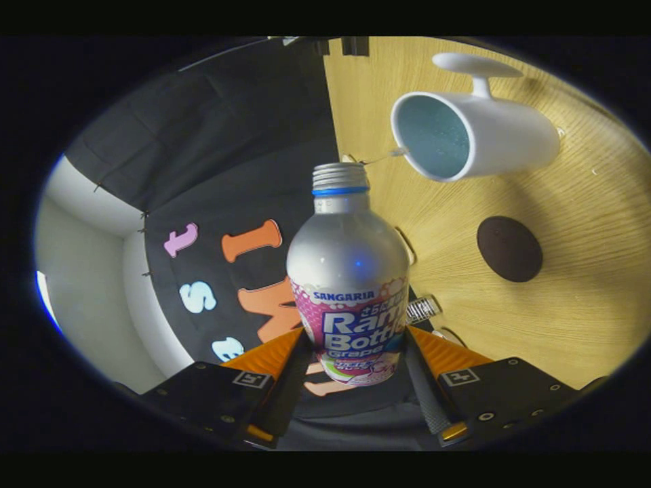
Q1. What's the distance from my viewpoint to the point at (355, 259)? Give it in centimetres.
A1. Looks like 8.4 centimetres.

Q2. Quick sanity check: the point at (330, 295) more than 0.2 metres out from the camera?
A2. No.

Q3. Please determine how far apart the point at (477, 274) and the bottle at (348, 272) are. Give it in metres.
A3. Straight line: 0.196 metres.

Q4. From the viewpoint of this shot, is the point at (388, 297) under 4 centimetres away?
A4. No.

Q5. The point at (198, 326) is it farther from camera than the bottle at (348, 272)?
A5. Yes.

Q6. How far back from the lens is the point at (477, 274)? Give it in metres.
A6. Approximately 0.200 metres.

